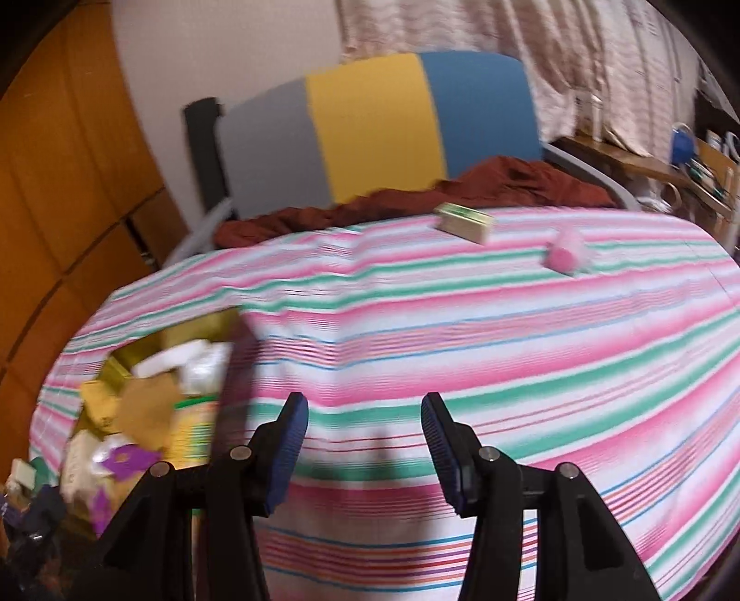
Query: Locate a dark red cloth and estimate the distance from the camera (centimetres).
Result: column 486, row 184, 48 centimetres
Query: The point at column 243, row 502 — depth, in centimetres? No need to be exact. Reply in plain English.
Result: About 6 centimetres from the camera.
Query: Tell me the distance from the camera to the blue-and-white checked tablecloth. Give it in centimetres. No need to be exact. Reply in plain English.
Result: I can't see the blue-and-white checked tablecloth here.
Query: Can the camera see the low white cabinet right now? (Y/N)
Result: N
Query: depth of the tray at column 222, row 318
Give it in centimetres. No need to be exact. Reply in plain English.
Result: The depth is 26 centimetres.
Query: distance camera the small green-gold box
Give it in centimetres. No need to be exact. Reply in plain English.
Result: 33 centimetres, roughly.
